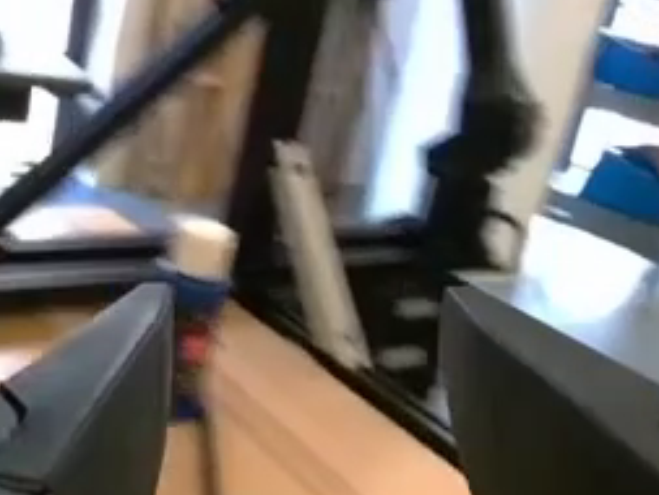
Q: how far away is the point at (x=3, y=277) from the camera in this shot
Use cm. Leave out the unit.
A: 48.4
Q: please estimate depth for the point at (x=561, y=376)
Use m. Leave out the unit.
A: 0.083
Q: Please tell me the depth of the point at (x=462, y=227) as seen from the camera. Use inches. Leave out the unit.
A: 29.7
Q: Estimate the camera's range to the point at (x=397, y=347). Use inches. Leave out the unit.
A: 27.7
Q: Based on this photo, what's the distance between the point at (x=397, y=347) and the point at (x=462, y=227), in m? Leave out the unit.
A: 0.127
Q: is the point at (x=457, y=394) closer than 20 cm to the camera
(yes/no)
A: yes
